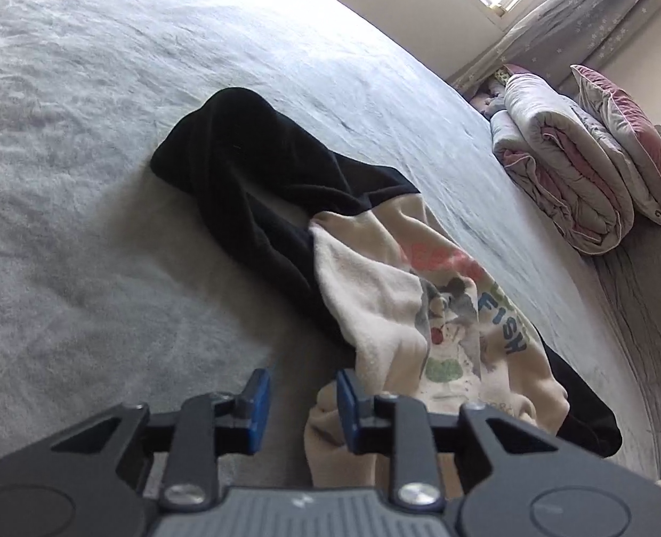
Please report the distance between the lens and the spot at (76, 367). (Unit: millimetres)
approximately 146mm
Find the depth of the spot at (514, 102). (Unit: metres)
approximately 1.141m
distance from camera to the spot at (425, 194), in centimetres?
approximately 51.1cm
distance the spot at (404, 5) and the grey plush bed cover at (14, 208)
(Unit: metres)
approximately 2.564m
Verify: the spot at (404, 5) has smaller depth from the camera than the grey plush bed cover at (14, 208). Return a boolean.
false
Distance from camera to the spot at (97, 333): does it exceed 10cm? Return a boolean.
true
